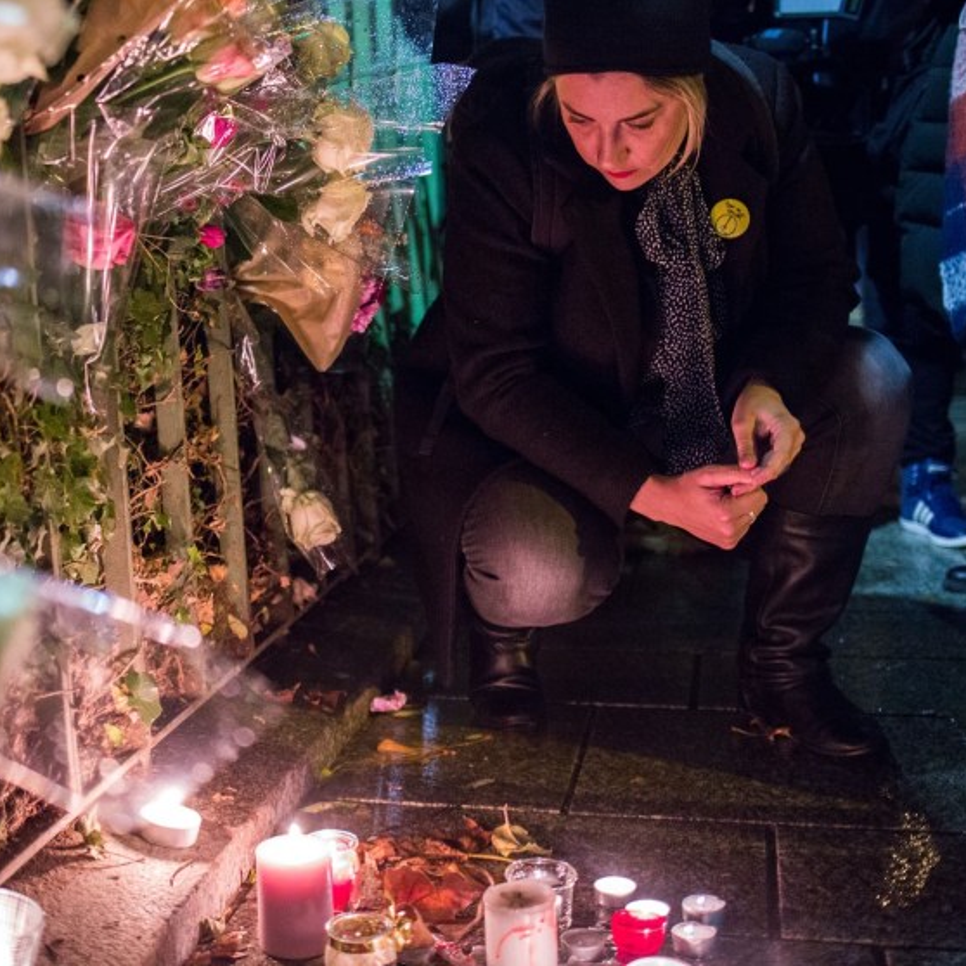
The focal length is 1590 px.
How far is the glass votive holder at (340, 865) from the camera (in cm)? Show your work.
Endpoints: (325, 828), (350, 909)
Physical size ≈ 14.4 cm
Apparent size = √((350 − 325)² + (909 − 828)²) = 85 px
Distance = focal length × physical size / apparent size = 1590 × 14.4 / 85 = 269.4 cm
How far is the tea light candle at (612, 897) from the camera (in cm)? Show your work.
Endpoints: (605, 875), (605, 926)
Physical size ≈ 8.4 cm
Apparent size = 926 − 875 = 51 px
Distance = focal length × physical size / apparent size = 1590 × 8.4 / 51 = 261.9 cm
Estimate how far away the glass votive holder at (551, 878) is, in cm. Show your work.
Endpoints: (506, 867), (571, 925)
Physical size ≈ 14.5 cm
Apparent size = √((571 − 506)² + (925 − 867)²) = 87 px
Distance = focal length × physical size / apparent size = 1590 × 14.5 / 87 = 265.0 cm
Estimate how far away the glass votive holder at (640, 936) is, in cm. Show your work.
Endpoints: (640, 898), (640, 958)
Physical size ≈ 9.2 cm
Apparent size = 958 − 898 = 60 px
Distance = focal length × physical size / apparent size = 1590 × 9.2 / 60 = 243.8 cm
